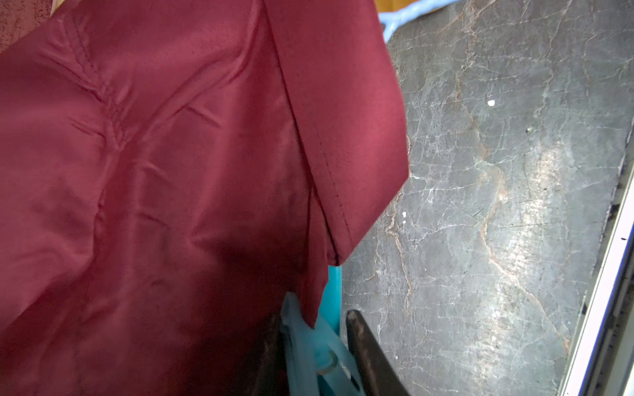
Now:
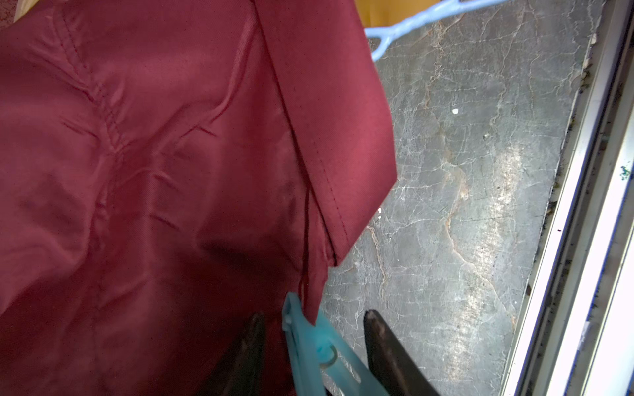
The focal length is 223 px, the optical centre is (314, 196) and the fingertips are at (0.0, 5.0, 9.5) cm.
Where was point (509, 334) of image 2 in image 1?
[561, 359]
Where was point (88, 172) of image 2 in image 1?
[97, 173]
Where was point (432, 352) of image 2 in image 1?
[466, 375]
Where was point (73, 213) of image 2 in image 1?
[83, 216]
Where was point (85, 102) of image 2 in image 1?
[93, 102]
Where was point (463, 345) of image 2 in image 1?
[503, 368]
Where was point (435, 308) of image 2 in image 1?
[469, 325]
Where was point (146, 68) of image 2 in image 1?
[151, 61]
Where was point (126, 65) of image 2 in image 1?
[131, 60]
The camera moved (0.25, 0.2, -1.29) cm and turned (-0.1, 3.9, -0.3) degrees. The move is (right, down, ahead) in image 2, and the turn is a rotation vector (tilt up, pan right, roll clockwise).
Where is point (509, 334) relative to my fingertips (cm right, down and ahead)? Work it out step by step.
Same point in image 1: (561, 359)
Lens distortion: small
Corrected for the turn = (561, 359) rotated by (0.1, -3.9, 0.3) degrees = (528, 349)
Disparity in x = 528 − 509 = 19 px
Pixels from centre = 528 − 314 = 214 px
Depth = (focal length × move right − pixels from centre × move ahead) ÷ disparity = (223 × 0.25 − 214 × (-1.29)) ÷ 19 = (55.75 − (-276.06)) ÷ 19 = 331.81 ÷ 19 = 17.5 cm
Right of the camera ≈ 15.4 cm
Down from the camera ≈ 10.2 cm
Offset = (right, down, depth) − fingertips = (15.4, 10.2, 17.5) − (0.0, 5.0, 9.5) = (15.4, 5.2, 8.0) cm
If I closed now, would that point be between the fingertips? no
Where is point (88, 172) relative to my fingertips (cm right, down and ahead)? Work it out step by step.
Same point in image 1: (97, 173)
Lens distortion: small
Corrected for the turn = (97, 173) rotated by (0.1, -3.9, 0.3) degrees = (65, 170)
Disparity in x = 65 − 88 = -23 px
Pixels from centre = 65 − 314 = -249 px
Depth = (focal length × move right − pixels from centre × move ahead) ÷ disparity = (223 × 0.25 − (-249) × (-1.29)) ÷ (-23) = (55.75 − 321.21) ÷ (-23) = -265.46 ÷ (-23) = 11.5 cm
Right of the camera = (x − centre x) × depth ÷ focal length = (88 − 314) × 11.5 ÷ 223 = -11.7 cm
Down from the camera = (y − centre y) × depth ÷ focal length = (172 − 196) × 11.5 ÷ 223 = -1.2 cm
Offset = (right, down, depth) − fingertips = (-11.7, -1.2, 11.5) − (0.0, 5.0, 9.5) = (-11.7, -6.2, 2.0) cm
If I closed now, would that point be between the fingertips? no
